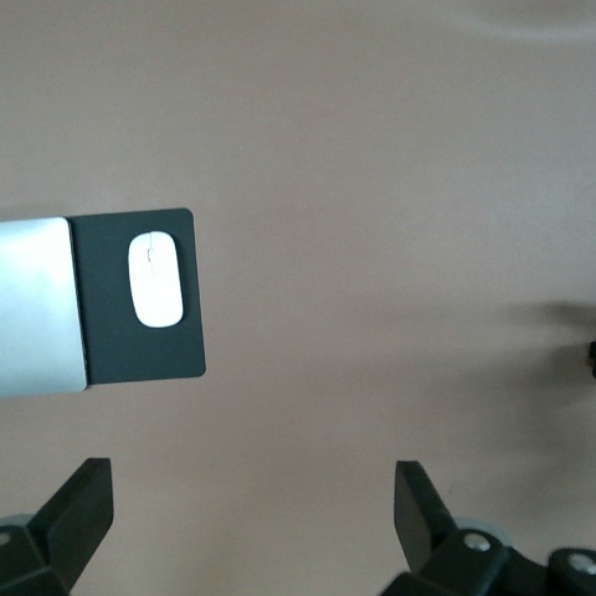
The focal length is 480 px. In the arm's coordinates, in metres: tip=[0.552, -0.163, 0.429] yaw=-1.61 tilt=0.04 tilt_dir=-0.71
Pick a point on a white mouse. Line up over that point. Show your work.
White mouse: at (153, 267)
Going straight down, the gripper lands at: (266, 334)
Error right in the picture ≈ -0.133 m
Error up in the picture ≈ 0.084 m
Picture right, in the arm's axes = (cos(yaw), sin(yaw)) = (cos(-1.61), sin(-1.61)) = (-0.039, -0.999)
Picture up, in the arm's axes = (-sin(yaw), cos(yaw)) = (0.999, -0.039)
Move = error right · picture right + error up · picture up = -0.133 · (-0.039, -0.999) + 0.084 · (0.999, -0.039) = (0.089, 0.130) m
Goal = tip + move = (0.552, -0.163) + (0.089, 0.130) = (0.641, -0.033) m
Length of the move = √(0.089² + 0.130²) = 0.158 m
Lined up already (within 0.02 m)? 0.158 ≥ 0.02, so no
